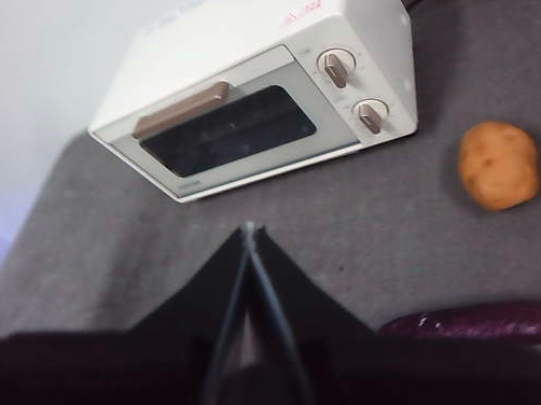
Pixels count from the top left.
> How far is the oven from the end of the gripper fingers (m)?
0.391m
> Looking at this photo, what's the depth of the sweet potato (m)?
0.421m
> The sweet potato: left or right of the hand?
right
